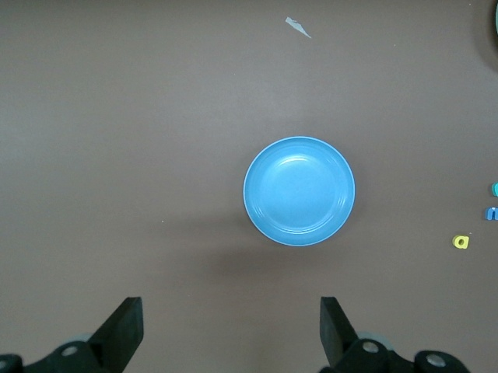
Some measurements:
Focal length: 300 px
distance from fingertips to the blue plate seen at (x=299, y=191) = 16.0 in
